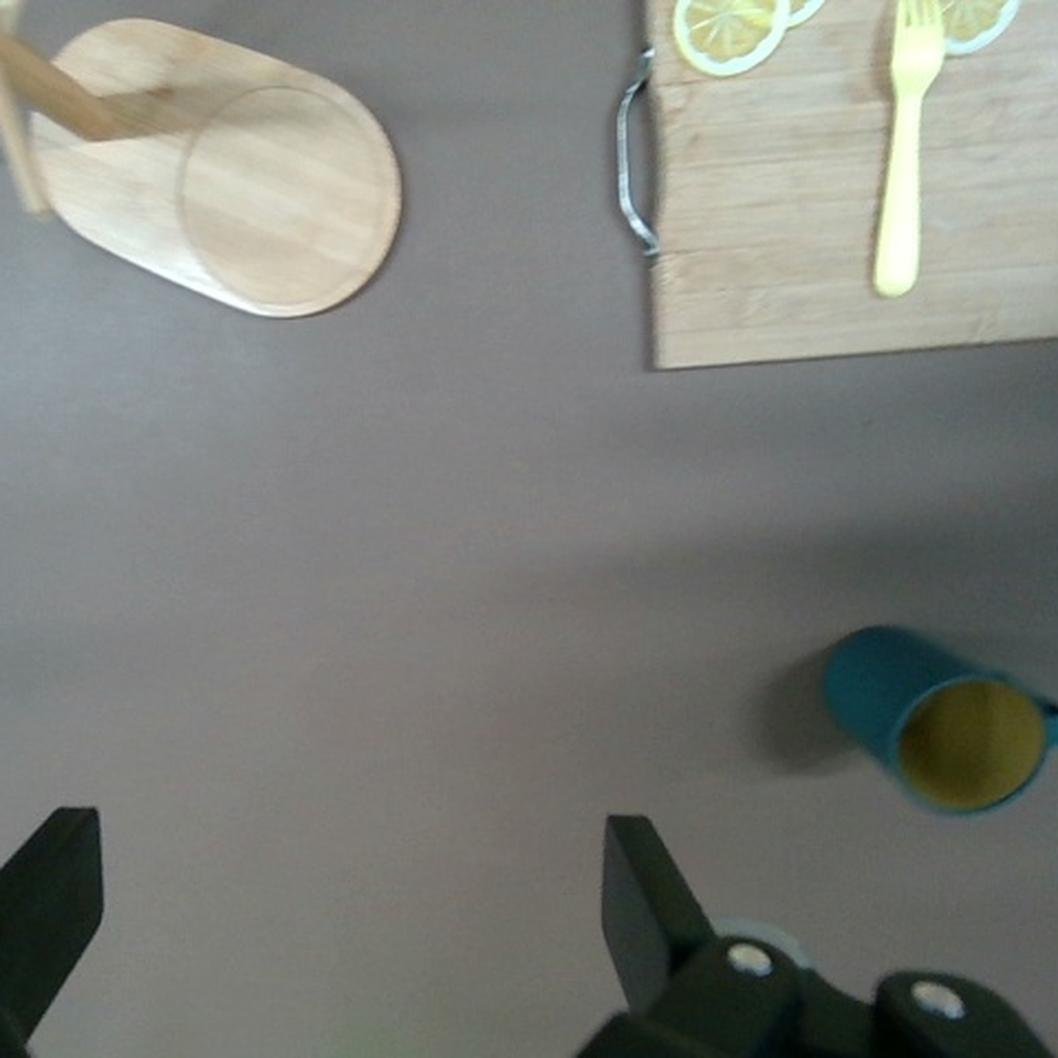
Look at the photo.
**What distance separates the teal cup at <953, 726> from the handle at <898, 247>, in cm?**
28.8 cm

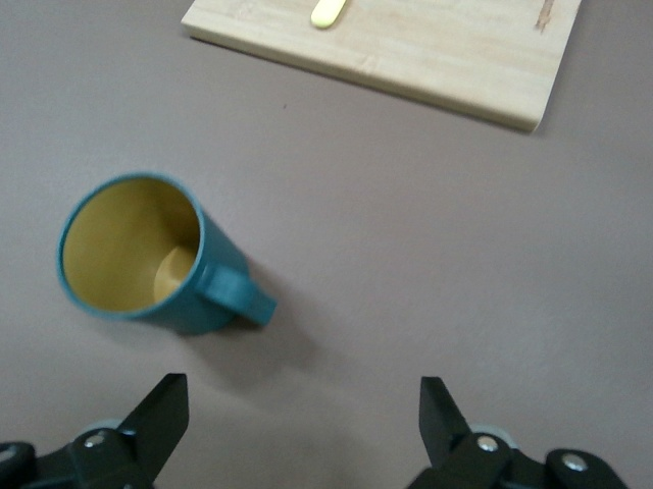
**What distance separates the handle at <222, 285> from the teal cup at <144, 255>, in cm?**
9.9 cm

